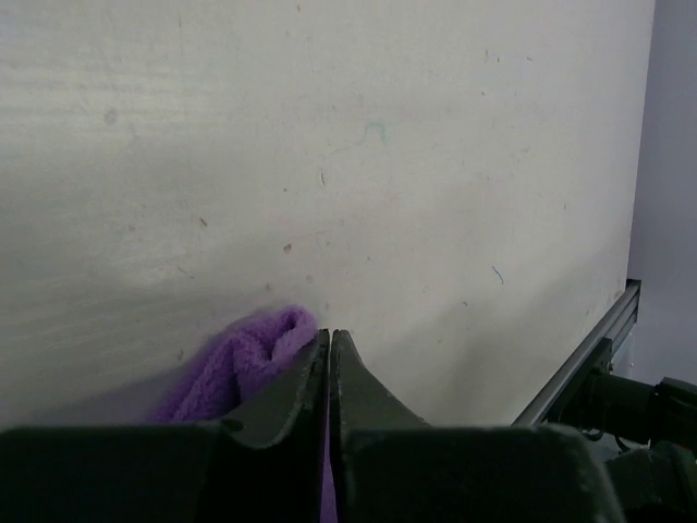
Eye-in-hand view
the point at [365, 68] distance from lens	0.168m
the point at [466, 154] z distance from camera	0.235m
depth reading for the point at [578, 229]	0.410m
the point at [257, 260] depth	0.143m
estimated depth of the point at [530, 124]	0.294m
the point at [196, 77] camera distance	0.119m
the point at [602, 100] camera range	0.413m
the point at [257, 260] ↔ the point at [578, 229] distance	0.368m
